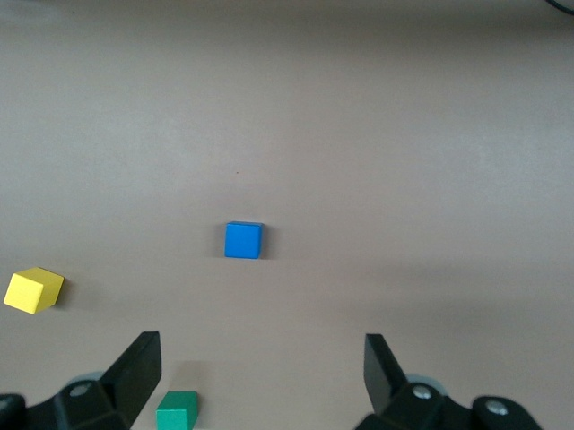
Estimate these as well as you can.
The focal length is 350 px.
Range to the yellow block near (x=34, y=289)? Answer in a sentence.
=> The camera depth at the yellow block near (x=34, y=289) is 51.3 centimeters.
Find the depth of point (x=334, y=163). Answer in a sentence.
=> Looking through the camera, point (x=334, y=163) is about 54.6 centimeters away.
Depth reading at the blue block near (x=242, y=240)? Answer in a sentence.
=> The blue block near (x=242, y=240) is at a depth of 50.6 centimeters.
